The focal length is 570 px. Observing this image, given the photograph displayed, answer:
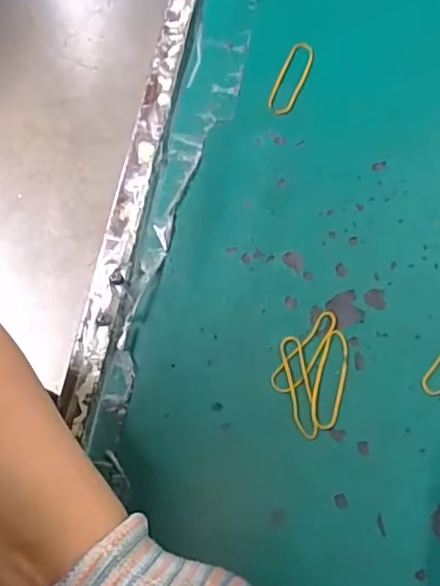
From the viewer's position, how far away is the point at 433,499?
31.1 centimetres

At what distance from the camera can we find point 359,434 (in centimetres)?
32.2

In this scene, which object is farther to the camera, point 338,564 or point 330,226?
point 330,226

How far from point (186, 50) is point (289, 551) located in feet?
1.071

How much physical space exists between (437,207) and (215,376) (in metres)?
0.177

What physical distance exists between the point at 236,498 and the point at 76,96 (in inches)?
48.28

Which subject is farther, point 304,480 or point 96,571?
point 304,480

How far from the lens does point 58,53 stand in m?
1.375

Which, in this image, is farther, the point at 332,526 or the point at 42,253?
the point at 42,253

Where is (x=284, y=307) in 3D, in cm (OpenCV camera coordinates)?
(3.9, 0.9, 34.6)

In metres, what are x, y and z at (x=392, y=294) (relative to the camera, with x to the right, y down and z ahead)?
(0.105, 0.001, 0.349)

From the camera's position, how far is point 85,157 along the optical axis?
4.047 feet

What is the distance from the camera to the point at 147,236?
356 millimetres

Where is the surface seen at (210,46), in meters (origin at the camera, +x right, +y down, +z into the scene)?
(-0.007, -0.169, 0.399)

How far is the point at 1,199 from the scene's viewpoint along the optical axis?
122.4 centimetres

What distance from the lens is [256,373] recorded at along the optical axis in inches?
13.09

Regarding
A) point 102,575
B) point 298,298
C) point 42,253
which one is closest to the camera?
point 102,575

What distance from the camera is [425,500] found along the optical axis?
0.311m

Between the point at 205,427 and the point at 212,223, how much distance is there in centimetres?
12.6

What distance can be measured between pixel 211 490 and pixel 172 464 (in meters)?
0.026

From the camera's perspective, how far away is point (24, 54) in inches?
54.12

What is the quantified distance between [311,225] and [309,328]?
6.7 centimetres

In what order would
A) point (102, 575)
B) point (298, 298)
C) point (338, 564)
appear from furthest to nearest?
point (298, 298) > point (338, 564) > point (102, 575)
